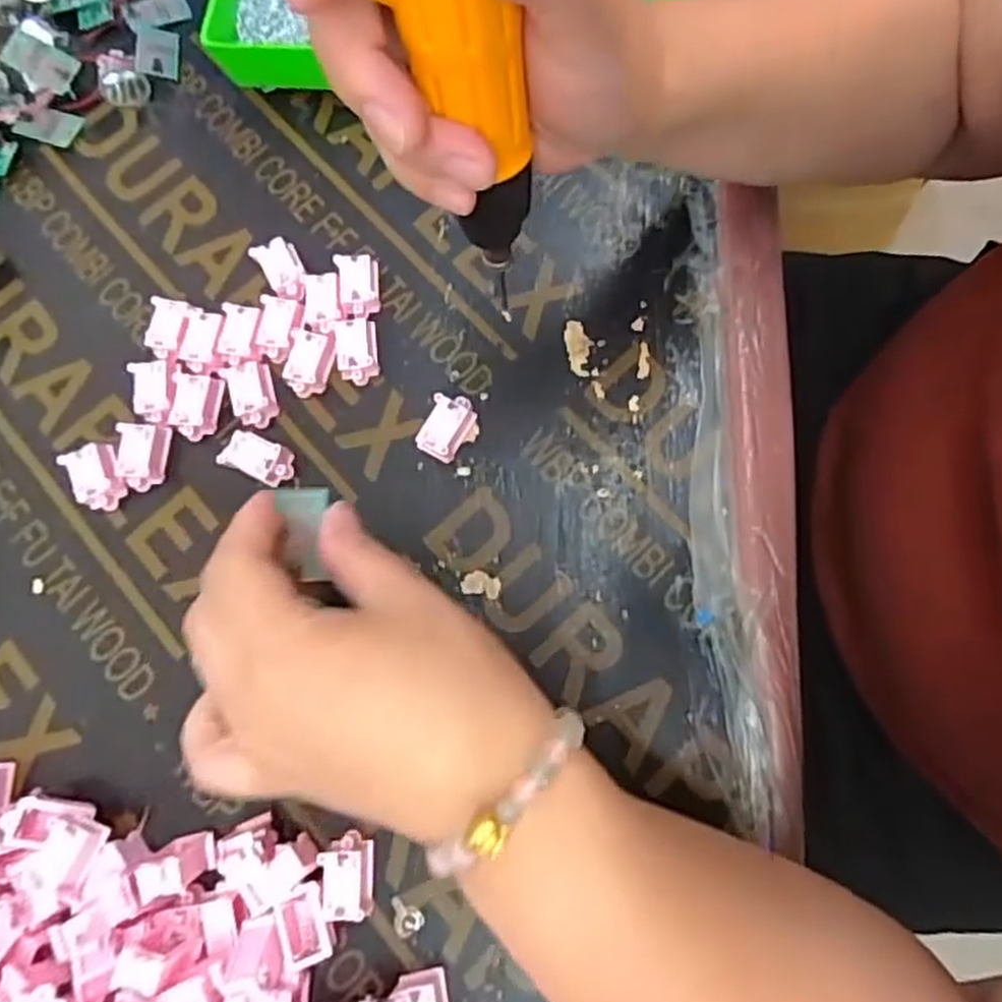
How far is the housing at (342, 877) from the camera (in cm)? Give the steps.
Edges: (349, 831), (349, 923)
True size ~ 3.7 cm
Size in pixels = 923 - 831 = 92 px
Focal length ~ 770 px
Distance = focal length * true size / size in pixels = 770 * 3.7 / 92 = 31.0 cm
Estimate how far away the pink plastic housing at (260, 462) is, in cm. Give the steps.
Edges: (225, 445), (294, 476)
True size ~ 3.5 cm
Size in pixels = sqrt((294 - 225)**2 + (476 - 445)**2) = 76 px
Distance = focal length * true size / size in pixels = 770 * 3.5 / 76 = 35.5 cm
